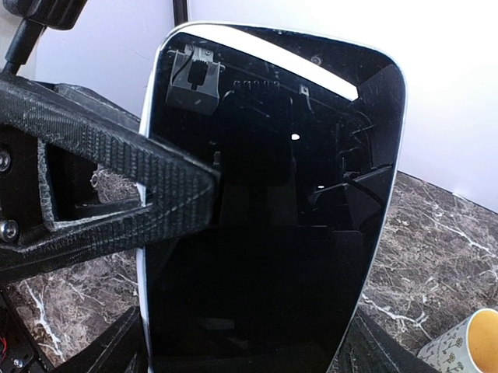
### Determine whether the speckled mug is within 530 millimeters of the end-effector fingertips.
yep

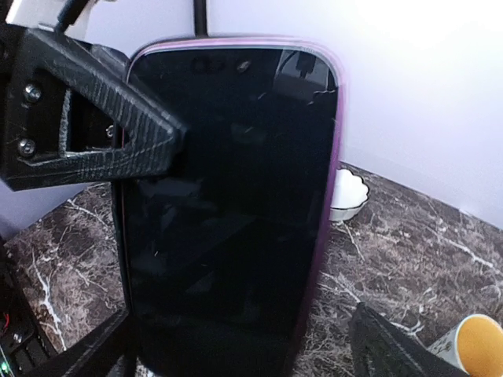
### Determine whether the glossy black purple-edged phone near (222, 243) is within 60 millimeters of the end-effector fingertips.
yep

